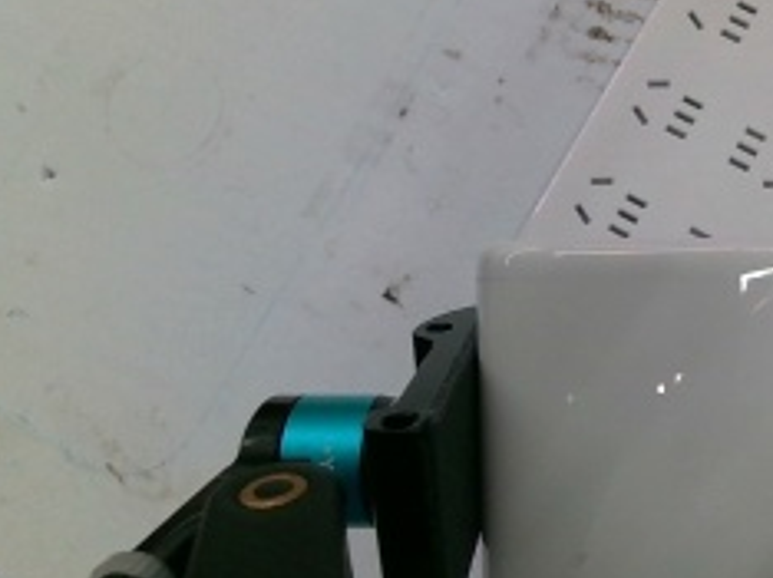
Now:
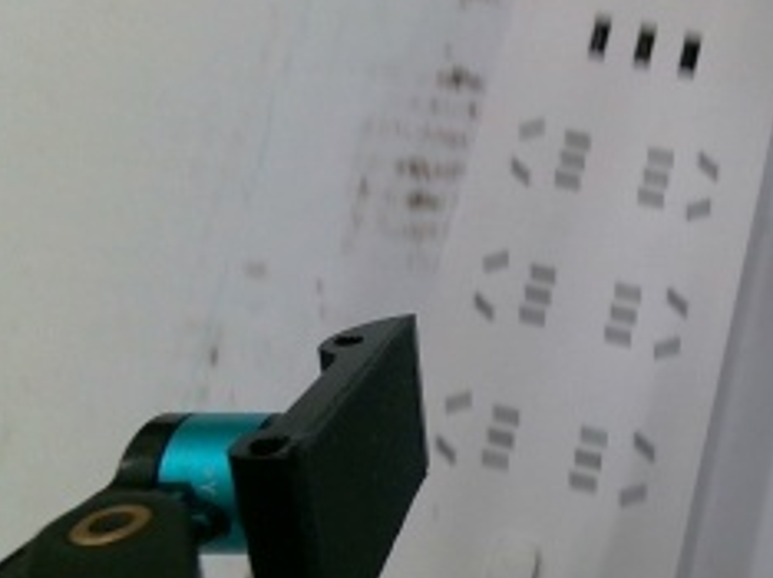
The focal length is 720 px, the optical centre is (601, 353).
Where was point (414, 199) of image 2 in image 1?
[594, 32]
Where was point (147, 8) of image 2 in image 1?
out of view
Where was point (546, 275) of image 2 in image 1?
[695, 106]
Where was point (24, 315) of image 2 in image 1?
[262, 42]
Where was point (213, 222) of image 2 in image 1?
[428, 8]
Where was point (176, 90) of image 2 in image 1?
out of view
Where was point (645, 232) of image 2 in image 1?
out of view
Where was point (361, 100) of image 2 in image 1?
out of view
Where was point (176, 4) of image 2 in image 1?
out of view
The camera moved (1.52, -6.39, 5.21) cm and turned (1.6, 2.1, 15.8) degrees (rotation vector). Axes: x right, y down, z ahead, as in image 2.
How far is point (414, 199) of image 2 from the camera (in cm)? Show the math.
In image 1: (594, 32)
Lens distortion: small
Without the rotation = (594, 32) rotated by (-1.6, -2.1, -15.8) degrees = (484, 72)
Shift in y = 72 - 199 = -127 px
Pixels from centre = 72 - 353 = -281 px
Depth = (focal length · move down - pixels from centre · move ahead) / shift = (720 · (-6.39) - (-281) · 5.21) / (-127) = (-4600.8 - (-1464.01)) / (-127) = -3136.79 / (-127) = 24.7 cm
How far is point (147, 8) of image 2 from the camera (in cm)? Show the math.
In image 1: out of view, so can't triangulate
Depth ≈ 25.8 cm
